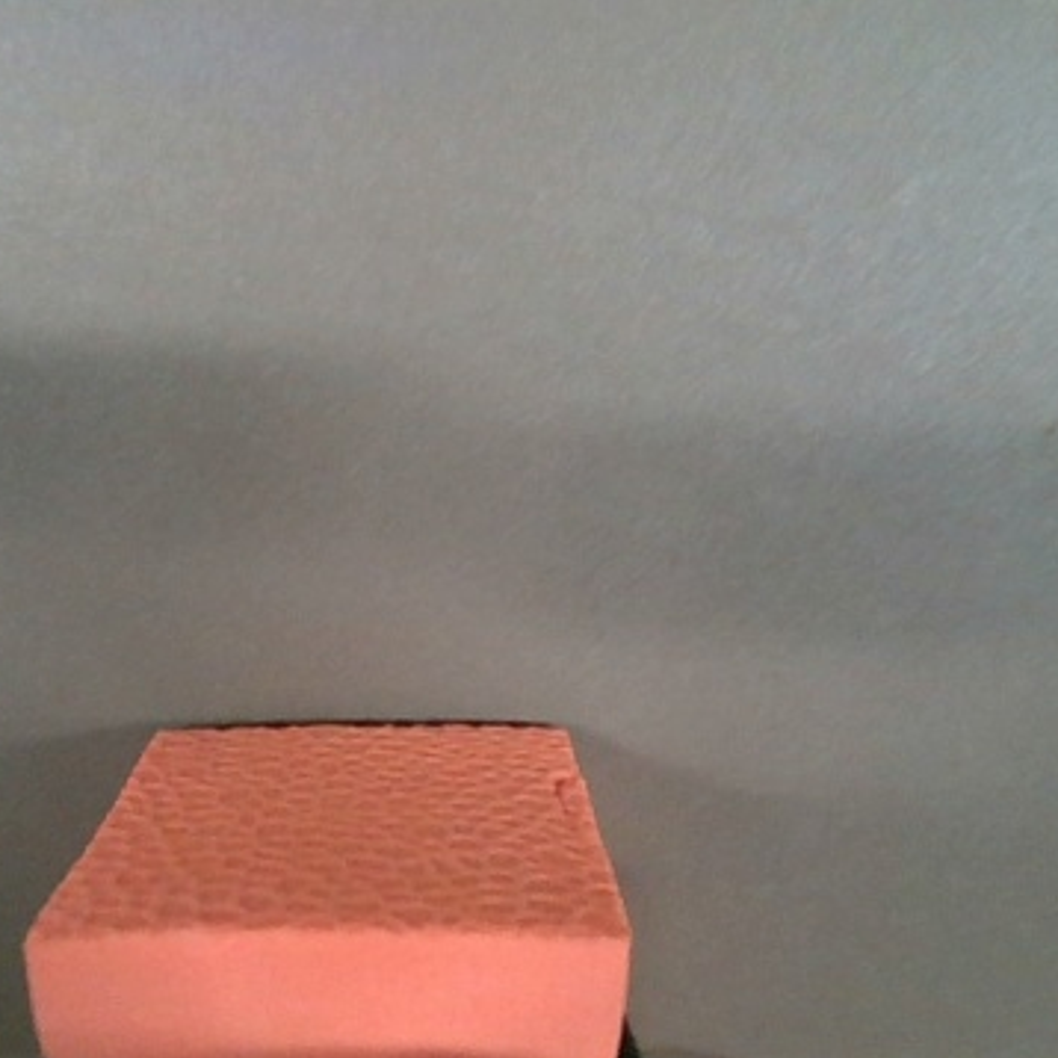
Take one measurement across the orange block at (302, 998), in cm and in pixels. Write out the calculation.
Actual size ~ 6.0 cm
Edge pixels: (33, 998), (625, 998)
Size in pixels = 625 - 33 = 592 px
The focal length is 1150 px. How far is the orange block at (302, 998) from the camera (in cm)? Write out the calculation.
Distance = focal length * actual size / size in pixels = 1150 * 6.0 / 592 = 11.7 cm
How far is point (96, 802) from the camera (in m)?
0.174
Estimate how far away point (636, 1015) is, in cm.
18.3
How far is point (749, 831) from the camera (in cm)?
17.6
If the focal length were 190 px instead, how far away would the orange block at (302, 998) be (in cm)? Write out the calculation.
Distance = focal length * actual size / size in pixels = 190 * 6.0 / 592 = 1.9 cm
